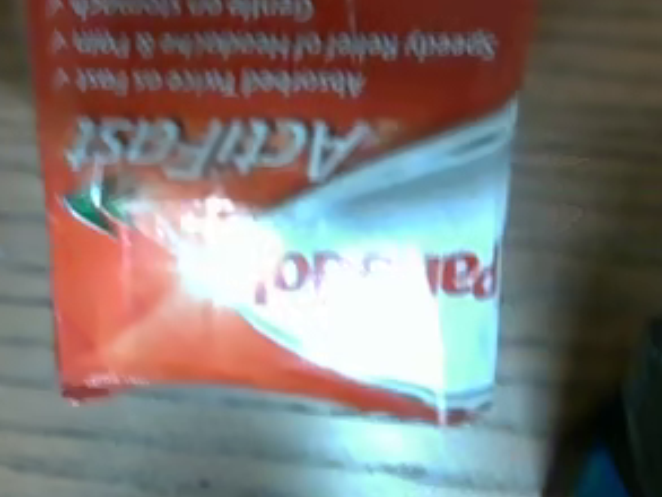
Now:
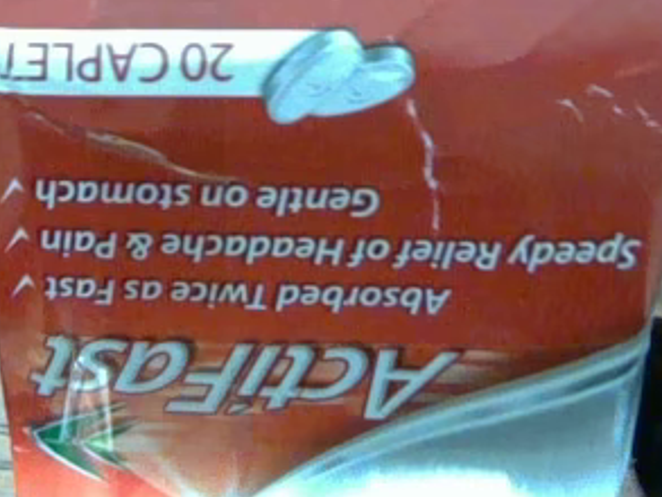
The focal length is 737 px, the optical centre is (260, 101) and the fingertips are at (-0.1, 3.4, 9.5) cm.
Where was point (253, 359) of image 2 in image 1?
[225, 133]
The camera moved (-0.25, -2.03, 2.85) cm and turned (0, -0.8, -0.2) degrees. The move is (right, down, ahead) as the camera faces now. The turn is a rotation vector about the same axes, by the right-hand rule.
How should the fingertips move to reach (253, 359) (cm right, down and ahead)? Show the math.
In image 1: (225, 133)
Lens distortion: small
Corrected for the turn = (225, 133) rotated by (0, 0.8, 0.2) degrees = (235, 133)
Shift in y = 133 - 359 = -226 px
Pixels from centre = 133 - 101 = 32 px
Depth = (focal length × move down - pixels from centre × move ahead) / shift = (737 × (-2.03) - 32 × 2.85) / (-226) = (-1496.11 - 91.2) / (-226) = -1587.31 / (-226) = 7.0 cm
Right of the camera = (x - centre x) × depth / focal length = (253 - 260) × 7.0 / 737 = -0.1 cm
Down from the camera = (y - centre y) × depth / focal length = (359 - 101) × 7.0 / 737 = 2.5 cm
Offset = (right, down, depth) - fingertips = (-0.1, 2.5, 7.0) - (-0.1, 3.4, 9.5) = (0.0, -0.9, -2.5) cm
Would closing now pinch that exact spot? no
